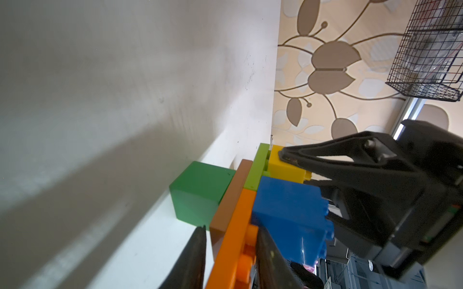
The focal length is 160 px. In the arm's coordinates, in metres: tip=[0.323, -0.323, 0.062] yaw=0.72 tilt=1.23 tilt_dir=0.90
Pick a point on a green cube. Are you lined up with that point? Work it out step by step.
Green cube: pixel (200, 190)
Where the gripper would land if it went straight down: (165, 214)
Gap right in the image ≈ 0.010 m
Gap up in the image ≈ 0.016 m
Image right, in the arm's axes = (cos(yaw), sin(yaw)) = (cos(0.72), sin(0.72)) = (0.752, 0.659)
Image up, in the arm's axes = (-sin(yaw), cos(yaw)) = (-0.659, 0.752)
Move = gap right × image right + gap up × image up = 0.010 × (0.752, 0.659) + 0.016 × (-0.659, 0.752) = (-0.003, 0.019) m
Goal = tip + move = (0.323, -0.323) + (-0.003, 0.019) = (0.320, -0.304) m
Length of the move = √((-0.003)² + 0.019²) = 0.019 m
Lined up (within 0.02 m)? 0.019 < 0.02, so yes
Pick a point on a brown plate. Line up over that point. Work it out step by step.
Brown plate: pixel (230, 195)
Where the gripper would land if it went straight down: (165, 214)
Gap right in the image ≈ 0.012 m
Gap up in the image ≈ 0.016 m
Image right, in the arm's axes = (cos(yaw), sin(yaw)) = (cos(0.72), sin(0.72)) = (0.752, 0.659)
Image up, in the arm's axes = (-sin(yaw), cos(yaw)) = (-0.659, 0.752)
Move = gap right × image right + gap up × image up = 0.012 × (0.752, 0.659) + 0.016 × (-0.659, 0.752) = (-0.002, 0.020) m
Goal = tip + move = (0.323, -0.323) + (-0.002, 0.020) = (0.321, -0.303) m
Length of the move = √((-0.002)² + 0.020²) = 0.02010 m
Lined up before the move (within 0.02 m)? 0.02010 ≥ 0.02, so no
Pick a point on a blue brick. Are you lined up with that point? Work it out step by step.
Blue brick: pixel (288, 212)
Where the gripper would land if it went straight down: (165, 214)
Gap right in the image ≈ 0.010 m
Gap up in the image ≈ 0.015 m
Image right, in the arm's axes = (cos(yaw), sin(yaw)) = (cos(0.72), sin(0.72)) = (0.752, 0.659)
Image up, in the arm's axes = (-sin(yaw), cos(yaw)) = (-0.659, 0.752)
Move = gap right × image right + gap up × image up = 0.010 × (0.752, 0.659) + 0.015 × (-0.659, 0.752) = (-0.002, 0.018) m
Goal = tip + move = (0.323, -0.323) + (-0.002, 0.018) = (0.321, -0.305) m
Length of the move = √((-0.002)² + 0.018²) = 0.018 m
Lined up (within 0.02 m)? 0.018 < 0.02, so yes
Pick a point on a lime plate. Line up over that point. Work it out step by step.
Lime plate: pixel (258, 167)
Where the gripper would land if it went straight down: (165, 214)
Gap right in the image ≈ 0.045 m
Gap up in the image ≈ 0.022 m
Image right, in the arm's axes = (cos(yaw), sin(yaw)) = (cos(0.72), sin(0.72)) = (0.752, 0.659)
Image up, in the arm's axes = (-sin(yaw), cos(yaw)) = (-0.659, 0.752)
Move = gap right × image right + gap up × image up = 0.045 × (0.752, 0.659) + 0.022 × (-0.659, 0.752) = (0.019, 0.046) m
Goal = tip + move = (0.323, -0.323) + (0.019, 0.046) = (0.342, -0.277) m
Length of the move = √(0.019² + 0.046²) = 0.050 m
Lined up before the move (within 0.02 m)? 0.050 ≥ 0.02, so no
